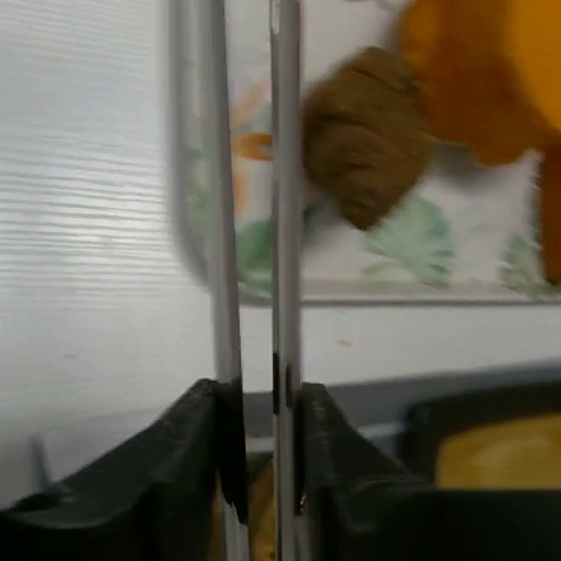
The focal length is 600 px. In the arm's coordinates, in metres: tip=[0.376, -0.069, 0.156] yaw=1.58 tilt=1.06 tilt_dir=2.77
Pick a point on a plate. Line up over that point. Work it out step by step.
Plate: at (461, 243)
Going straight down, the gripper lands at: (103, 381)
Error right in the image: about 0.214 m
Error up in the image: about 0.083 m
Image right, in the arm's axes = (cos(yaw), sin(yaw)) = (cos(1.58), sin(1.58)) = (-0.009, 1.000)
Image up, in the arm's axes = (-sin(yaw), cos(yaw)) = (-1.000, -0.009)
Move = error right * image right + error up * image up = 0.214 * (-0.009, 1.000) + 0.083 * (-1.000, -0.009) = (-0.085, 0.213) m
Goal = tip + move = (0.376, -0.069) + (-0.085, 0.213) = (0.291, 0.144) m
Distance to move = sqrt((-0.085)^2 + 0.213^2) = 0.229 m
Lined up to begin with (within 0.02 m)? 0.229 >= 0.02, so no
